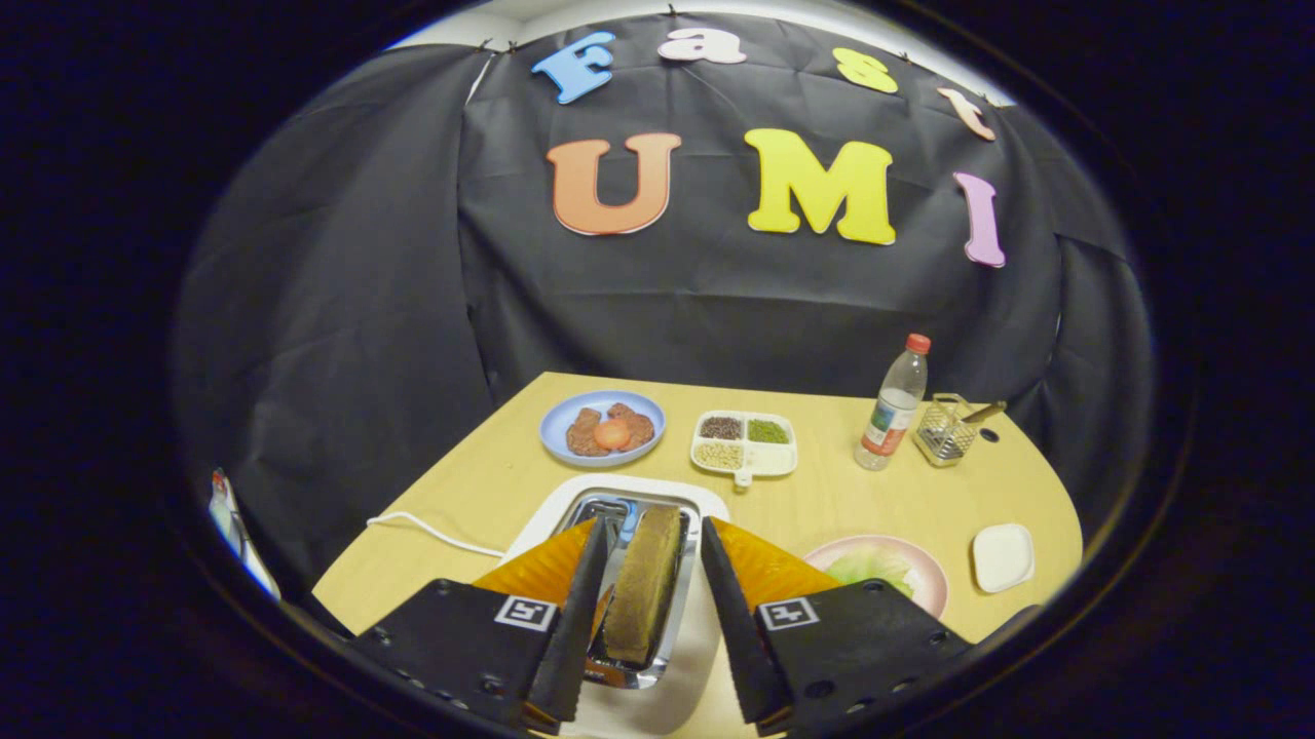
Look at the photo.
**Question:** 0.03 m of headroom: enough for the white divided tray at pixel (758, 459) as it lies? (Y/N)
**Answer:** Y

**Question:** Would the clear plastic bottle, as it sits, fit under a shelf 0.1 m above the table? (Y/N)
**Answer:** N

